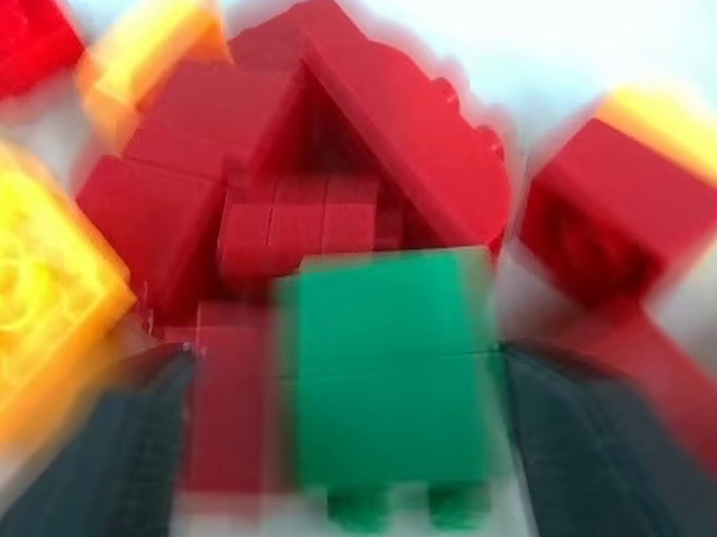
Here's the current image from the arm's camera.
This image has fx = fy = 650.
I'd like to know the width of the small green studded plastic block.
A. 3.1 centimeters B. 5.9 centimeters
A. 3.1 centimeters
